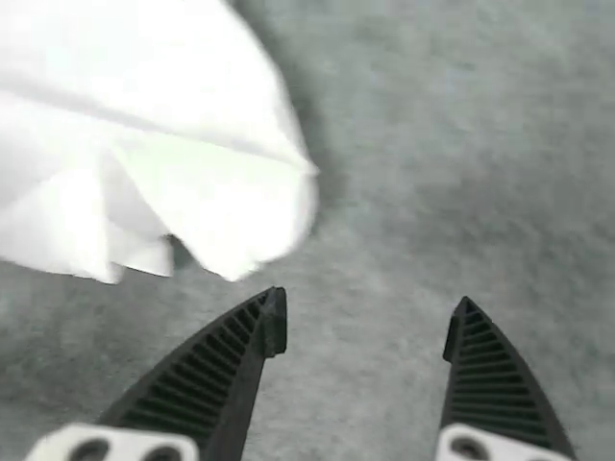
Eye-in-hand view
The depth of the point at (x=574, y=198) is 228 millimeters.
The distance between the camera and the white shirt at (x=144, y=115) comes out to 216 millimeters.
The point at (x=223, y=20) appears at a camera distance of 209 millimeters.
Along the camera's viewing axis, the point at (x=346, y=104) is 217 millimeters out.
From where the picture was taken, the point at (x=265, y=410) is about 244 millimeters away.
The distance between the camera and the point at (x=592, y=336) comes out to 242 millimeters.
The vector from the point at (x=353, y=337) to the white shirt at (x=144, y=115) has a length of 158 millimeters.
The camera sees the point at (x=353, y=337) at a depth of 238 millimeters.
